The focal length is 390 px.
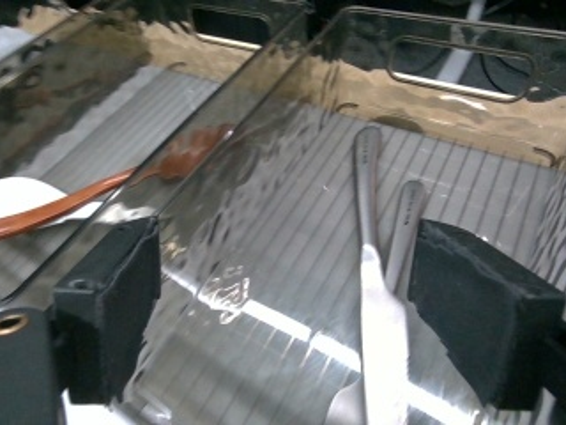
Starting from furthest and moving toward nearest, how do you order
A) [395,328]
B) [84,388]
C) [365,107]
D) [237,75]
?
[365,107] > [237,75] > [395,328] > [84,388]

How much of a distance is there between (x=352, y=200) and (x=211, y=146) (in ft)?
0.314

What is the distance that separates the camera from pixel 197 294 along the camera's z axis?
0.215m

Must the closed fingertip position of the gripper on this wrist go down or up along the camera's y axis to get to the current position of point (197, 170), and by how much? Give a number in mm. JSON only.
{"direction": "up", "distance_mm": 25}

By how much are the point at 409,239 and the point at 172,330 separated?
0.469ft

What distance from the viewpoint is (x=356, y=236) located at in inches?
9.16

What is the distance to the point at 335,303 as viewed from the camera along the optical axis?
208mm

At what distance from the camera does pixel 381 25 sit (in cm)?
25.1

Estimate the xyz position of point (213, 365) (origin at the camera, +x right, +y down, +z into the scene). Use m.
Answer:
(-0.036, 0.078, 0.192)

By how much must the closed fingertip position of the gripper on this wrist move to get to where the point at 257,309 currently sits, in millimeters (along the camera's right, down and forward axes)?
(-12, 46, 96)

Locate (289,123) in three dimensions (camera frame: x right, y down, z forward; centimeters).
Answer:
(0.3, -5.6, 24.3)

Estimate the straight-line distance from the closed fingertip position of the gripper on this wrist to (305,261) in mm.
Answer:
114

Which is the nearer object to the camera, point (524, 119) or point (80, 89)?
point (524, 119)

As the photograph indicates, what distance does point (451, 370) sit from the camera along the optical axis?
184 millimetres

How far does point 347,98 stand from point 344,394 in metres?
0.209

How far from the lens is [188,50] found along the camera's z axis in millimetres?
347

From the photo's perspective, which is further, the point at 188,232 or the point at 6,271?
the point at 6,271

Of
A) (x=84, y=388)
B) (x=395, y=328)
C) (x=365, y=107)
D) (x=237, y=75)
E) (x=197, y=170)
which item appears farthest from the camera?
(x=365, y=107)

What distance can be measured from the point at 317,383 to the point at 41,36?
0.307 m

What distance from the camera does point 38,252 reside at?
0.793 feet

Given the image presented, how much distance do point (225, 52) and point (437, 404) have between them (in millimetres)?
296

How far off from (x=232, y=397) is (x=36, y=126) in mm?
253

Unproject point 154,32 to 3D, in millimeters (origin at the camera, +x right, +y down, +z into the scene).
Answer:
(-118, -166, 343)

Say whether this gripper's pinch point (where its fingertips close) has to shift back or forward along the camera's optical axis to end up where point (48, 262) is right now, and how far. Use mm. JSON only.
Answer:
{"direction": "forward", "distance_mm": 34}

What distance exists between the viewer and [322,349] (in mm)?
193

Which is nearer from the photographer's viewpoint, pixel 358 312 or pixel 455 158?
pixel 358 312

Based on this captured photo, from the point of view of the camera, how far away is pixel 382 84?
0.917 feet
